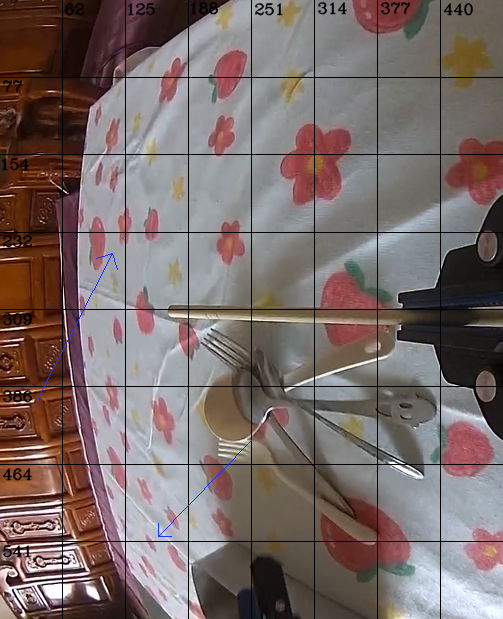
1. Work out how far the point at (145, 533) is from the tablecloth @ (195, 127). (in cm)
63
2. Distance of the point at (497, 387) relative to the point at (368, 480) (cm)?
19
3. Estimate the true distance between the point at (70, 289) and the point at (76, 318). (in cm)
9
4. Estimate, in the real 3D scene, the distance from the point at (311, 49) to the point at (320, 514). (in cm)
34
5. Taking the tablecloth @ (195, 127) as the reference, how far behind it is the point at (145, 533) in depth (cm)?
25
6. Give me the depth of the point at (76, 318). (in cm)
105
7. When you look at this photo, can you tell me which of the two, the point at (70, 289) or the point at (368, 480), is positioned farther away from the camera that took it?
point at (70, 289)
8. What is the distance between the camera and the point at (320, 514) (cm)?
26
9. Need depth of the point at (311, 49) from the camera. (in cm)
23
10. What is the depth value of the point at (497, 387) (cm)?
7
